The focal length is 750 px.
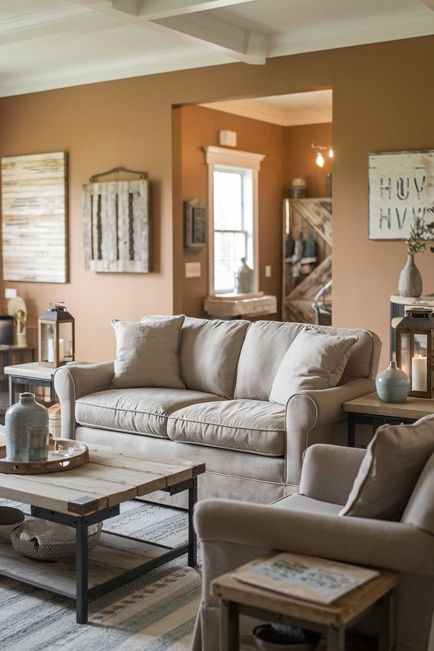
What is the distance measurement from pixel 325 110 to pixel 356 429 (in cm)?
537

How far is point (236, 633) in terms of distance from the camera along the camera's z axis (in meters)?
1.95

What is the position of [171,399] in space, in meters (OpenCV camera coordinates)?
(-0.25, 0.40, 4.07)

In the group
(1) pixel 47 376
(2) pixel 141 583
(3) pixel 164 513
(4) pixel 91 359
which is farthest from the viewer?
(4) pixel 91 359

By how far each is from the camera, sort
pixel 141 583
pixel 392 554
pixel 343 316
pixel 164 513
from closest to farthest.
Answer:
1. pixel 392 554
2. pixel 141 583
3. pixel 164 513
4. pixel 343 316

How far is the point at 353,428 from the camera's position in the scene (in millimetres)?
3521

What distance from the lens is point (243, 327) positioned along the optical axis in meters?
4.45

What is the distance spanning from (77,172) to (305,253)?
9.12ft

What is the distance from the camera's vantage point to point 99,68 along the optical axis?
6.69m

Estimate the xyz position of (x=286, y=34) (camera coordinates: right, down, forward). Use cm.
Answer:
(52, -218, 561)

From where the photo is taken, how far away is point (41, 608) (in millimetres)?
2803

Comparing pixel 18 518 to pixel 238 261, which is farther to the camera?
pixel 238 261

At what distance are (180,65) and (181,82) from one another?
0.43 feet

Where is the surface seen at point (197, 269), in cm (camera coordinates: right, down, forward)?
(-19, -54, 716)

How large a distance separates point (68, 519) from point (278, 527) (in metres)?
0.98

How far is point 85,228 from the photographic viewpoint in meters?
6.93

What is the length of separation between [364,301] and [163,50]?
2.66 m

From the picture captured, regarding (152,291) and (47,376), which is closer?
(47,376)

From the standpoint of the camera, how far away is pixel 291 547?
205cm

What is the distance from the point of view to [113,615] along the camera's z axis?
2760mm

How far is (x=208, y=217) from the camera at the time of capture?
7.49 m

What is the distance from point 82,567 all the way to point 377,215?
3632 millimetres

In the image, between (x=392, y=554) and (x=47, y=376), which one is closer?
(x=392, y=554)
